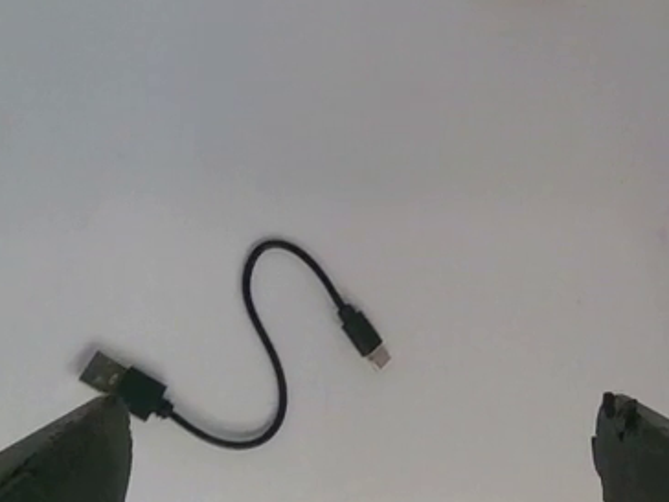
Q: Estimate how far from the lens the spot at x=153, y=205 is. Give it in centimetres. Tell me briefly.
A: Along the camera's viewing axis, the spot at x=153, y=205 is 26.6 cm out.
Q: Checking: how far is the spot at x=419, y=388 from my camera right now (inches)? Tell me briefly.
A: From the lens, the spot at x=419, y=388 is about 11.2 in away.
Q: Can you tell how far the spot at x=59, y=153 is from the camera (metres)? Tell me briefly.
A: In camera coordinates, the spot at x=59, y=153 has a depth of 0.260 m.
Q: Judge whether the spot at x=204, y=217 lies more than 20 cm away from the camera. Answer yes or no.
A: yes
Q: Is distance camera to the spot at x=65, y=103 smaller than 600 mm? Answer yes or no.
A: yes
